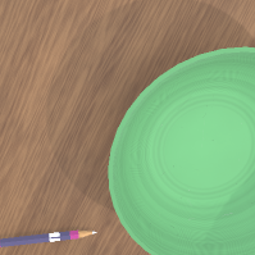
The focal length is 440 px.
- Depth reading at the pencil at (22, 240) in cm?
- 34.9cm
- how far apart the pencil at (22, 240) and the bowl at (229, 160)
(in cm)
- 17.5cm
- Can you tell how far the bowl at (229, 160) is from the camera in cm?
- 35.9cm
- What distance separates the point at (57, 217) from the camera in cm?
- 35.5cm
- i need the depth for the point at (119, 117)
(in cm)
- 33.9cm
